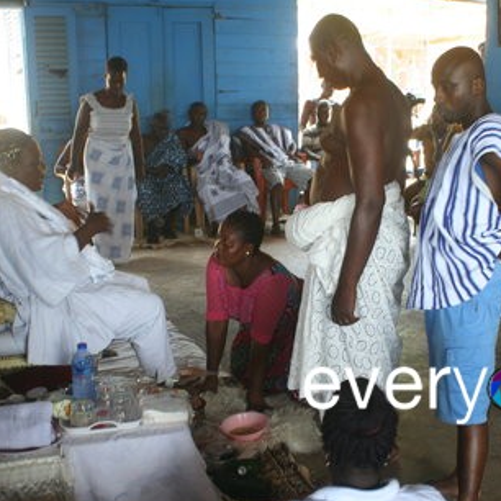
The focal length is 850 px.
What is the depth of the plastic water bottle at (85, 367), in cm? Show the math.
Edge pixels: (84, 342), (83, 399)
True size ≈ 21.4 cm
Size in pixels = √((84 − 83)² + (399 − 342)²) = 57 px
Depth = focal length × true size ÷ size in pixels = 850 × 21.4 ÷ 57 = 319.1 cm
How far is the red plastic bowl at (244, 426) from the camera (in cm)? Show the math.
Edge pixels: (219, 426), (268, 426)
True size ≈ 19.5 cm
Size in pixels = 268 − 219 = 49 px
Depth = focal length × true size ÷ size in pixels = 850 × 19.5 ÷ 49 = 338.3 cm
